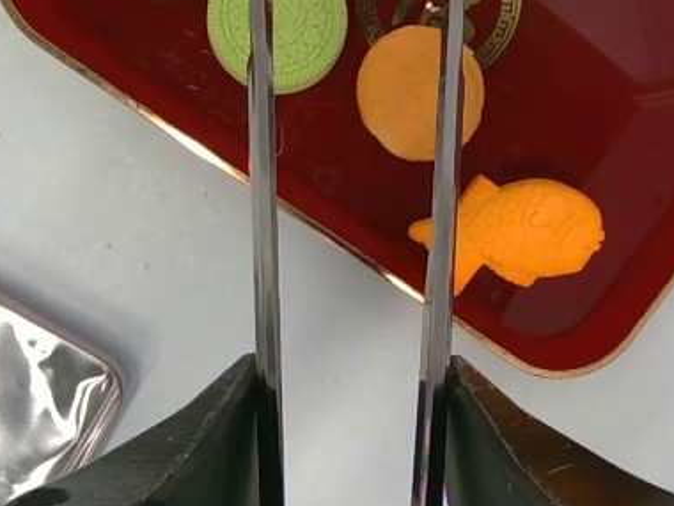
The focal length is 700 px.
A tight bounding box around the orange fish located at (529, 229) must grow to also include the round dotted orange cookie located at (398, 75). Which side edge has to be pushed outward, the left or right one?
left
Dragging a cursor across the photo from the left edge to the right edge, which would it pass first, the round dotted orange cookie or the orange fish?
the round dotted orange cookie
